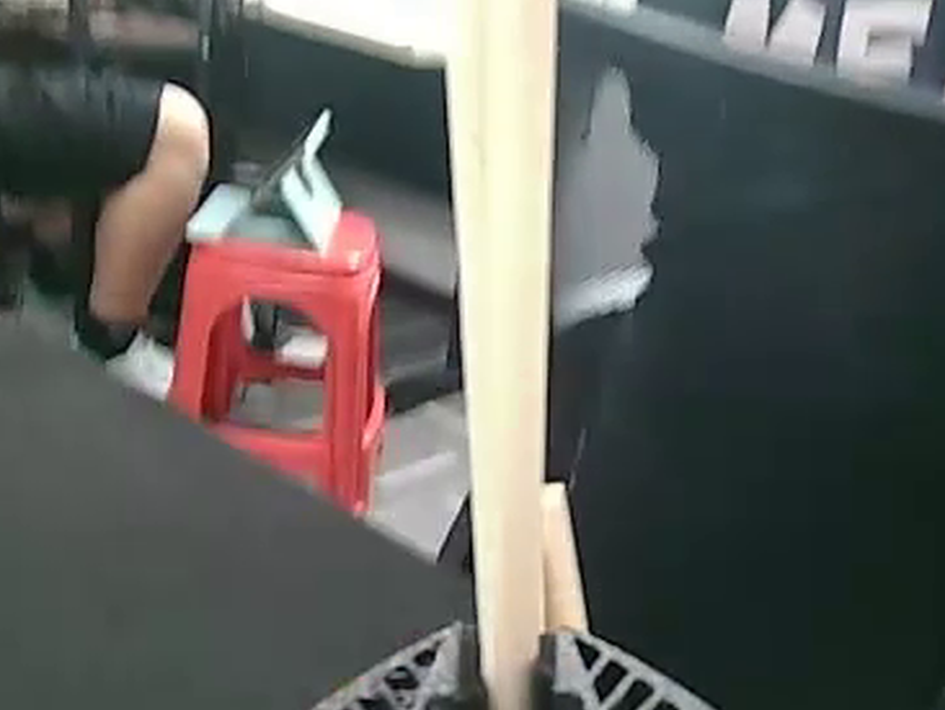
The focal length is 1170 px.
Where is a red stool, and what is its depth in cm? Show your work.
Pixel: (329, 287)
Endpoints: (176, 361), (375, 361)
Apparent span = 375 − 176 = 199 px
True span ≈ 21.1 cm
Distance from the camera = focal length × true span ÷ apparent span = 1170 × 21.1 ÷ 199 = 124.1 cm
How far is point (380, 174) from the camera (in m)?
1.778
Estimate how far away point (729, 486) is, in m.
0.691
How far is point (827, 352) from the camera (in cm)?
62.0
